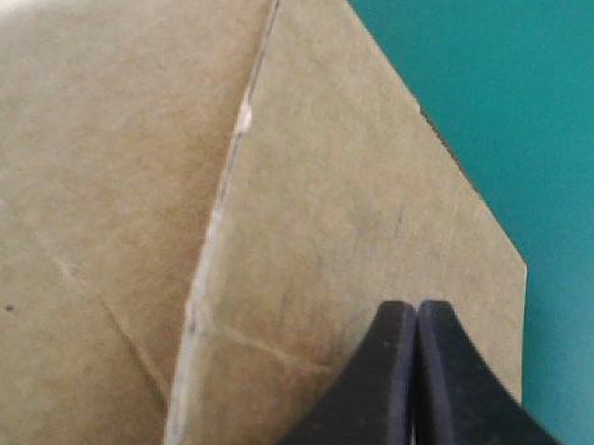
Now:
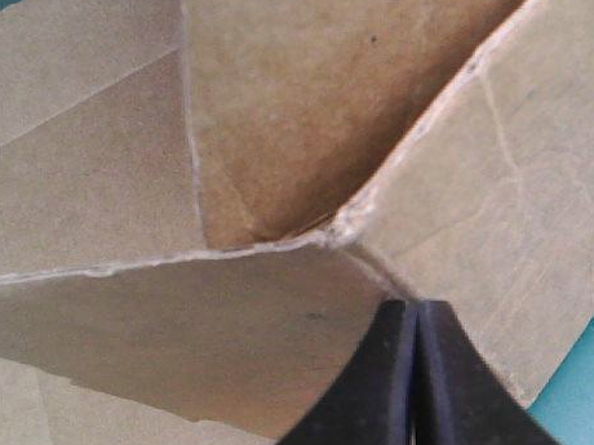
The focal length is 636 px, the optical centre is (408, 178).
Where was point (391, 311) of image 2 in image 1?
on the gripper
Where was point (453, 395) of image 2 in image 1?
on the gripper
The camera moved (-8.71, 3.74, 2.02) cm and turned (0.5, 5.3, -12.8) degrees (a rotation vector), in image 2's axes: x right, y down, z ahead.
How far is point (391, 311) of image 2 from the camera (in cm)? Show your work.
Match in image 1: it moves with the camera, so can't triangulate
Estimated depth ~ 11.2 cm
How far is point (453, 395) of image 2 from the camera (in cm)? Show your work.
Match in image 1: it moves with the camera, so can't triangulate
Estimated depth ~ 8.5 cm
